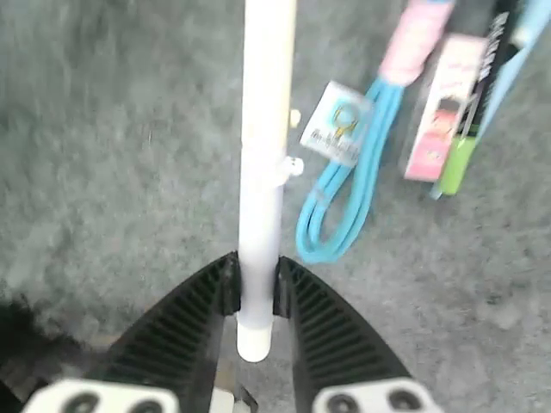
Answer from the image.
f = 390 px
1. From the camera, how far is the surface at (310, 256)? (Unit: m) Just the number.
0.205
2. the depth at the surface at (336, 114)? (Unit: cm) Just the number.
17.7
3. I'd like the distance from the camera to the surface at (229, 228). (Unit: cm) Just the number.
20.2
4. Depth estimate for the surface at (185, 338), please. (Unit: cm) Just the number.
9.2
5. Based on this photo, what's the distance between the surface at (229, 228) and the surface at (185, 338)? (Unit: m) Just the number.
0.112
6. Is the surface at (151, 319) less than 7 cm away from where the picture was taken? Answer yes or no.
No.
